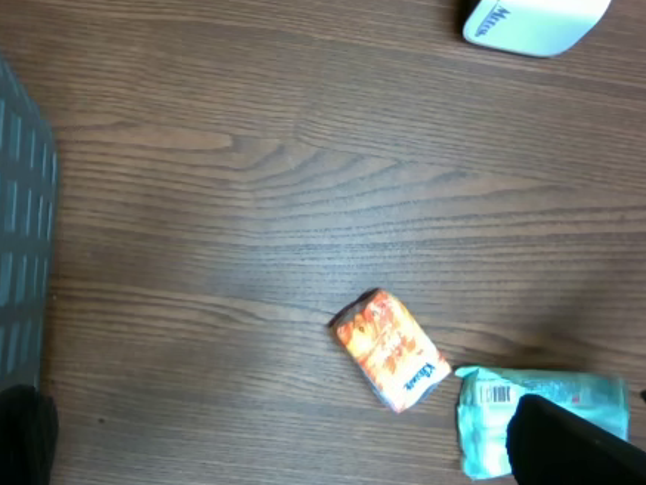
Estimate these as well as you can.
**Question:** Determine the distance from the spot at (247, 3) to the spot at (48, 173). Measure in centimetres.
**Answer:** 20.2 cm.

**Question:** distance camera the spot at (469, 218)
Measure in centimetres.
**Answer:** 39.3 cm.

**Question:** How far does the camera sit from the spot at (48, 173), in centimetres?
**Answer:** 29.4 cm.

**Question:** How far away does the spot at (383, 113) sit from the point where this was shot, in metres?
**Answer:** 0.386 m.

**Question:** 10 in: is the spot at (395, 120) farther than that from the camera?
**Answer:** Yes.

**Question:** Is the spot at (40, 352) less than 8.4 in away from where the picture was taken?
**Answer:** No.

